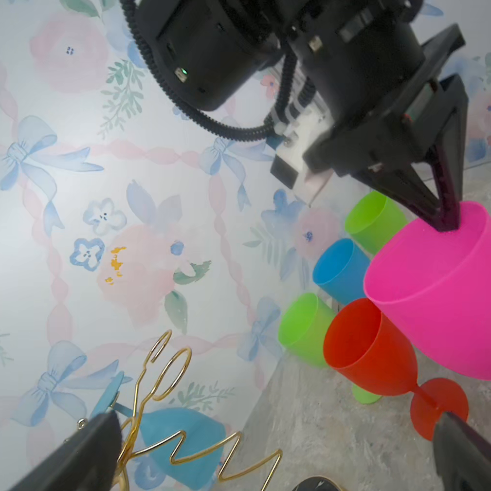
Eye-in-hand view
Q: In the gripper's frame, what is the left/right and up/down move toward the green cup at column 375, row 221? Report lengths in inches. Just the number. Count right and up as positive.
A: 5.9, -3.9
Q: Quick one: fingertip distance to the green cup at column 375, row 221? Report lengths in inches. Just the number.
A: 16.3
